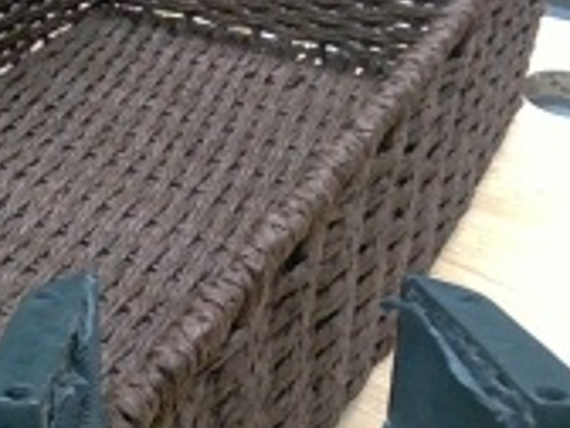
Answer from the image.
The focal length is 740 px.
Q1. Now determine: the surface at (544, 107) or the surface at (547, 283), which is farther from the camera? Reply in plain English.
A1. The surface at (544, 107), by depth.

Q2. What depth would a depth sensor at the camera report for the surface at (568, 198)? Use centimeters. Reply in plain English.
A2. Maybe 34.9 centimeters.

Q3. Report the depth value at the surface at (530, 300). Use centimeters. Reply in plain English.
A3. The surface at (530, 300) sits about 29.9 centimeters away.

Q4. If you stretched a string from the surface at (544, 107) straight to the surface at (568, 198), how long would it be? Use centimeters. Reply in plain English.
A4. Straight line: 7.4 centimeters.

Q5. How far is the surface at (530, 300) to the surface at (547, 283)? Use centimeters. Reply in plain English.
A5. Around 1.3 centimeters.

